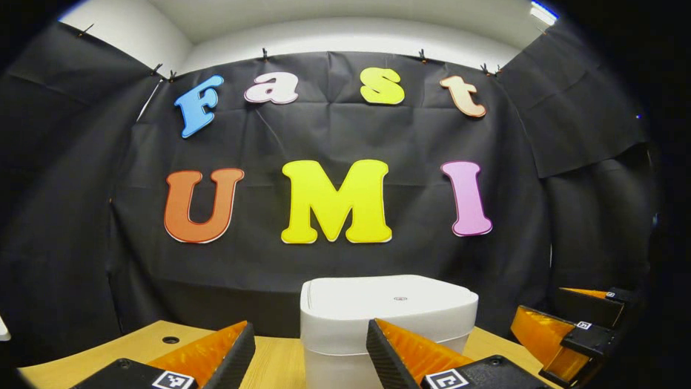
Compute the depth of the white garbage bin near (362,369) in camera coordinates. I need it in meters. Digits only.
0.161
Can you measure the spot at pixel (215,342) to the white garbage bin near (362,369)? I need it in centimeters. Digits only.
14.7
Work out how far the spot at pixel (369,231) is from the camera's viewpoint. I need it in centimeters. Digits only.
68.0
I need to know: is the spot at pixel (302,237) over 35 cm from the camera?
yep
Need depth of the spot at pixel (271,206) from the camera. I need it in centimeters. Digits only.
68.4
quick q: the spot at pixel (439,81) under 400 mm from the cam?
nope
